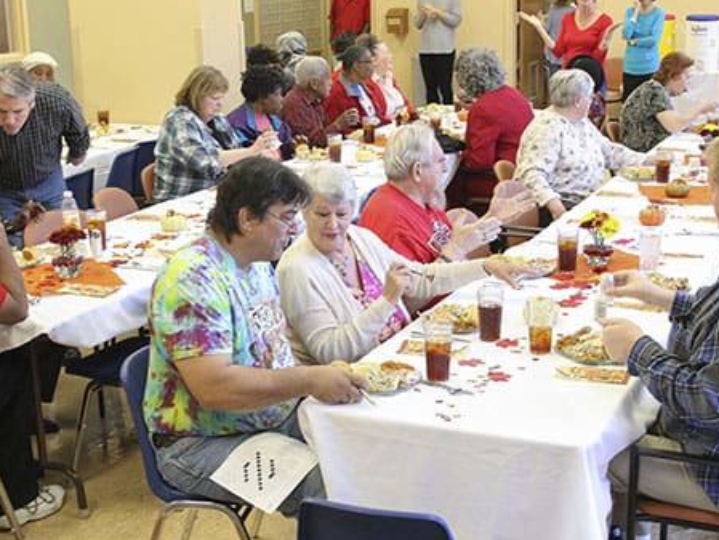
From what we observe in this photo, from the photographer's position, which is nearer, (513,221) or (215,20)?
(513,221)

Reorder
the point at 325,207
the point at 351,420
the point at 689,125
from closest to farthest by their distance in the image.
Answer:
the point at 351,420 → the point at 325,207 → the point at 689,125

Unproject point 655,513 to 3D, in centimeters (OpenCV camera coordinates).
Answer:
(74, 60, 293)

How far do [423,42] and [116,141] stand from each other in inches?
224

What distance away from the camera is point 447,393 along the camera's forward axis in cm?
294

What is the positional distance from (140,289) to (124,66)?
265 inches

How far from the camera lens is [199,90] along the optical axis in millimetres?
5600

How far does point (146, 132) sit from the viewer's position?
7.44 metres

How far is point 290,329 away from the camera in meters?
3.41

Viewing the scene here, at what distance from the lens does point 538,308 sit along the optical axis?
3244 mm

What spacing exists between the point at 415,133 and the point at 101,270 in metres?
1.22

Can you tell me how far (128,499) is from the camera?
4.12 metres

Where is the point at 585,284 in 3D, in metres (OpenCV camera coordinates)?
(0.74, 0.05, 3.89)

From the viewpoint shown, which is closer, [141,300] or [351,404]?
[351,404]

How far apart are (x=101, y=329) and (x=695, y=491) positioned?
198 cm

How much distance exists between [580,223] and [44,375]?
212 cm

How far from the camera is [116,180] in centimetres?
673

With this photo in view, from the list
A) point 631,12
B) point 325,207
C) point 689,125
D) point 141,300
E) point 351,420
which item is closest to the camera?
point 351,420

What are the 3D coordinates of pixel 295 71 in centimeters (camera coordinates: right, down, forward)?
(-41, -127, 763)

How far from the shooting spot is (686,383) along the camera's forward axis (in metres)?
2.76

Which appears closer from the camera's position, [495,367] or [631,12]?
[495,367]

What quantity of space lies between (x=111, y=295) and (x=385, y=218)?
95 centimetres

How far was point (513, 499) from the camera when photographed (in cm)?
270
